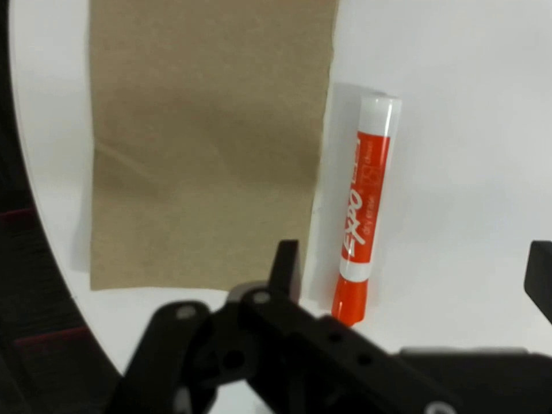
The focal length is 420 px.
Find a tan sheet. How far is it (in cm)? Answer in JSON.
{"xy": [210, 66], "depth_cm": 19.1}
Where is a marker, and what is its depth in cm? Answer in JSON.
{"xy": [381, 107], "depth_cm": 18.7}
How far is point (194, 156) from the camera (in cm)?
20.3
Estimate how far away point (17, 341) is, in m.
1.039
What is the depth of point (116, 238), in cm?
21.1
